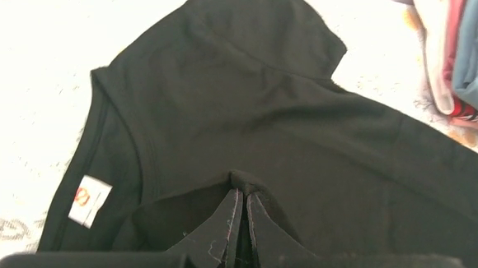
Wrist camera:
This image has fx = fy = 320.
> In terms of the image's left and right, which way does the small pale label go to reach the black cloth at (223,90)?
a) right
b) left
a
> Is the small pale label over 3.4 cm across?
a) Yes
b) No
b
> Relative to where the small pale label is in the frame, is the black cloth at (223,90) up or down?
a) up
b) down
a
